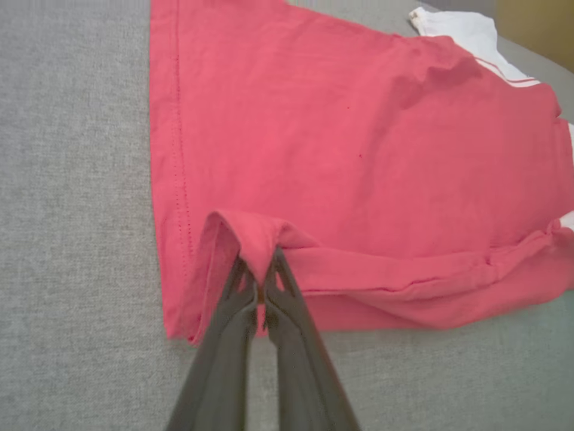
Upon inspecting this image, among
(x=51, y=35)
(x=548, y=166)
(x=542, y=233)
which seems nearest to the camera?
(x=51, y=35)

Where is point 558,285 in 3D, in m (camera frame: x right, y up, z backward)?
(0.212, -0.055, -0.237)

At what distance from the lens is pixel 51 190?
0.129 metres

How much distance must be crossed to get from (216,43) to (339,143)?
106 mm

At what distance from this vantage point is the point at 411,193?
0.713 feet

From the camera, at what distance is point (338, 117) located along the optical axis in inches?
8.39

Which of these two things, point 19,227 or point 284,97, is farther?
point 284,97

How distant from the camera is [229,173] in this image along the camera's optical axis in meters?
0.167

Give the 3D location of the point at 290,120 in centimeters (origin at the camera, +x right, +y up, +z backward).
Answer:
(0.2, 6.2, -19.6)

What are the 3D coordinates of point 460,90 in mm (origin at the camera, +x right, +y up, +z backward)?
(155, 112, -278)

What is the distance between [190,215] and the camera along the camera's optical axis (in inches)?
5.91

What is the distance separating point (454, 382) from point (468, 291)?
62 mm

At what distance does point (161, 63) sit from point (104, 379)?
0.174 m

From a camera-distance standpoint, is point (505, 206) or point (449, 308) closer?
point (449, 308)

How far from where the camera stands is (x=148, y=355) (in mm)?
128

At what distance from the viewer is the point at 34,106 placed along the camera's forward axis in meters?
0.138

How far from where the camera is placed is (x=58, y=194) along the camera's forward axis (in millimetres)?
130

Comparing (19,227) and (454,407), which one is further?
(454,407)

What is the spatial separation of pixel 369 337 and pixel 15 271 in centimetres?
18.6

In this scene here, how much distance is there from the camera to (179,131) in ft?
0.534

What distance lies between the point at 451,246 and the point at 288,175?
0.130m

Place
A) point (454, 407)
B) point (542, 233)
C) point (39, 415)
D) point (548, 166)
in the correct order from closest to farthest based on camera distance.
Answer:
point (39, 415), point (454, 407), point (542, 233), point (548, 166)

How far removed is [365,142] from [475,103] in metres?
0.145
